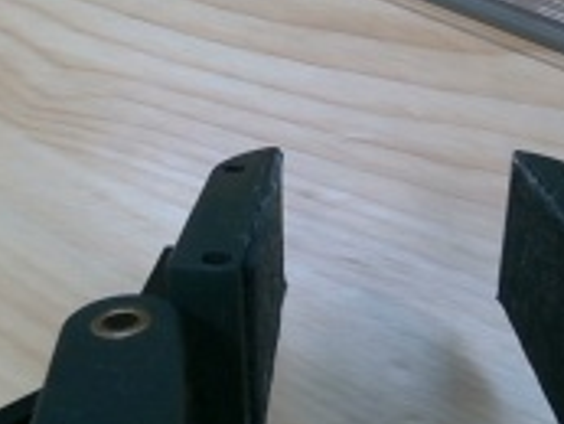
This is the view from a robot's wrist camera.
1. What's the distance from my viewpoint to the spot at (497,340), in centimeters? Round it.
12 centimeters.
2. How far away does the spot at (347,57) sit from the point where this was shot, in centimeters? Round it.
15 centimeters.
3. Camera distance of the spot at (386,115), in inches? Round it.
6 inches.
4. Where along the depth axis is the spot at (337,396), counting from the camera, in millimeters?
116 millimeters.
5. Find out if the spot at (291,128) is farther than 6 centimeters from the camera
Yes.
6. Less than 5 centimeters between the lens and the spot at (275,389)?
No.
